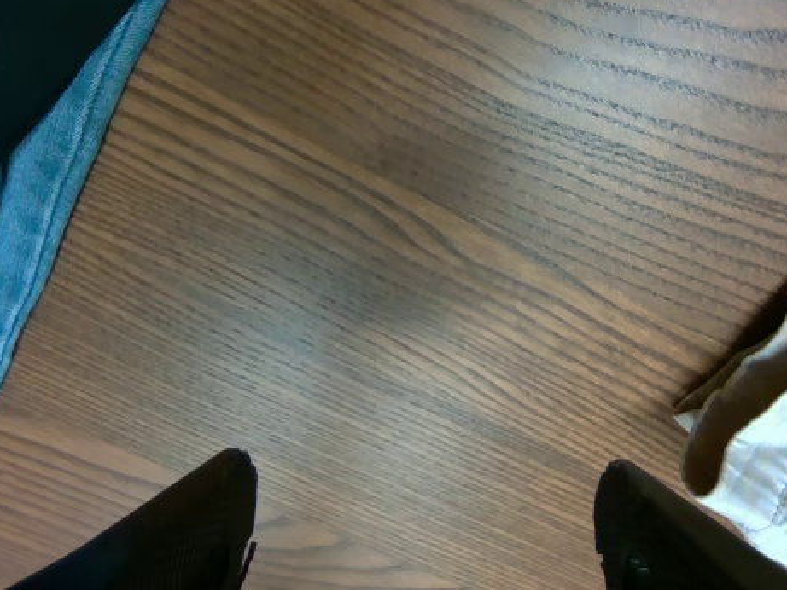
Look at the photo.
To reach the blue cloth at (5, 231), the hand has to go left.
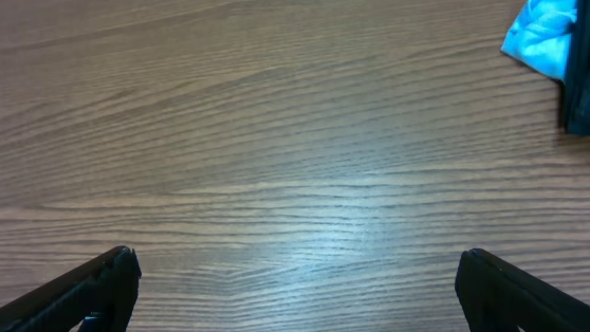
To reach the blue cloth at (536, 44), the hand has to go right.
